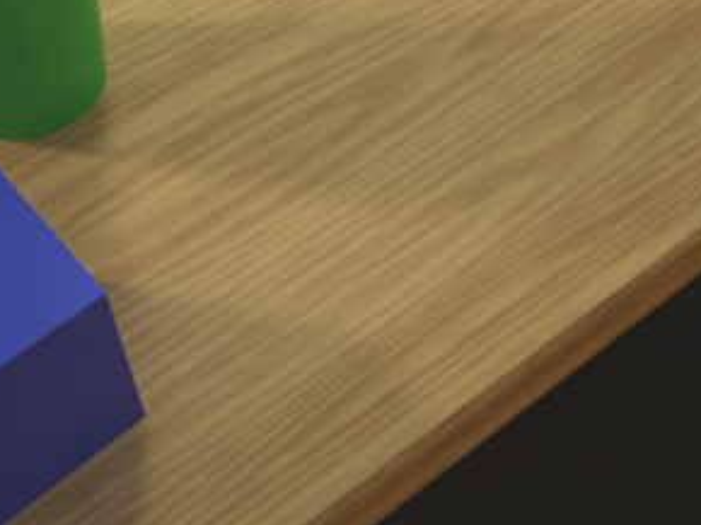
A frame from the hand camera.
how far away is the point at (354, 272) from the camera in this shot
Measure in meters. Somewhere near 0.269m.
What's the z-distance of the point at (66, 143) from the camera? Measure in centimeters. It's about 29.0cm away.
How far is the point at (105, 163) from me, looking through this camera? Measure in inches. Roughly 11.3in.
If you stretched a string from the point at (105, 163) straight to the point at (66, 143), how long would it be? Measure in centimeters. Roughly 1.4cm.
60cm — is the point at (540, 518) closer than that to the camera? no
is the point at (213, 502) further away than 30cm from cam no
